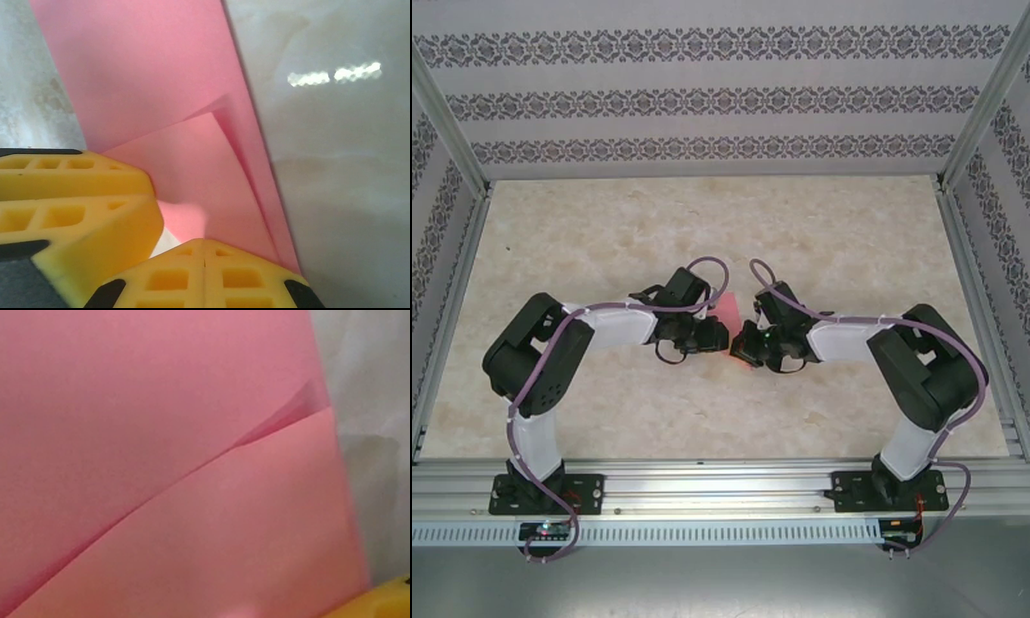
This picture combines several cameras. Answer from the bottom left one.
Query: If you measured from the camera, would the surface at 360,556 or the surface at 267,366 be closer?
Result: The surface at 267,366.
Query: What is the depth value of the surface at 37,509 in cm?
Result: 8.0 centimetres.
Query: distance camera the surface at 404,311
Use cm.
Result: 12.0 centimetres.
Query: What depth would a depth sensor at the camera report for the surface at 56,384 in cm?
Result: 7.7 centimetres.
Query: Estimate depth: the surface at 223,544. Use cm.
Result: 10.2 centimetres.
Query: What is the depth value of the surface at 229,608 in cm?
Result: 10.7 centimetres.
